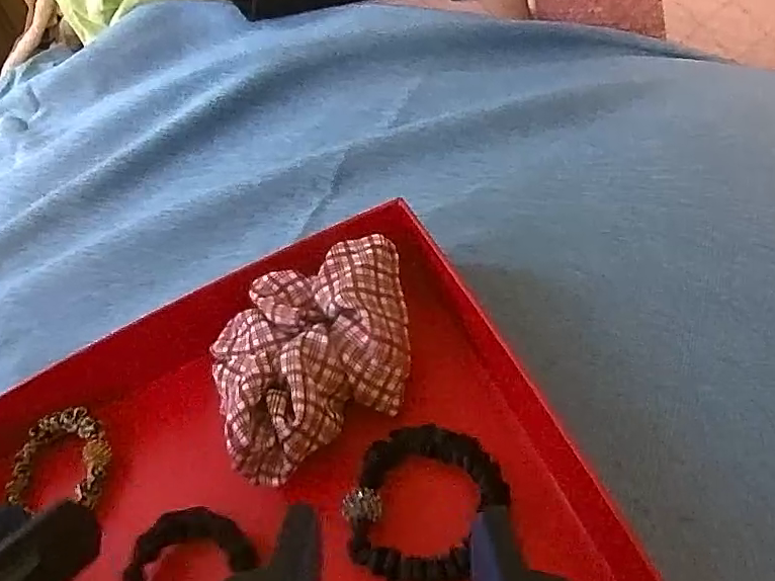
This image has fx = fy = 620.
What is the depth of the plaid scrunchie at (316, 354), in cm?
22.5
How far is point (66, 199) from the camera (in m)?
0.356
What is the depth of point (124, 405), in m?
0.257
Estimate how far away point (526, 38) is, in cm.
35.7
